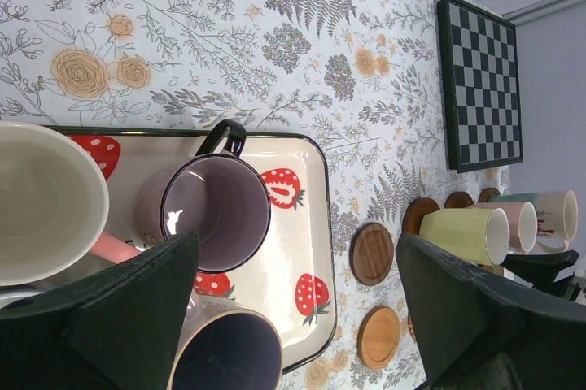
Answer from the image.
<question>Would the gripper still be short of the strawberry-print tray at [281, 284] after advancing 5.3 centimetres in the direction it points? Answer yes or no.</question>
<answer>yes</answer>
<question>The gripper tips — how far from the purple mug at [204, 195]?</question>
<answer>21.2 centimetres</answer>
<question>Should you shift left or right to be lined up with the strawberry-print tray?</question>
<answer>left</answer>
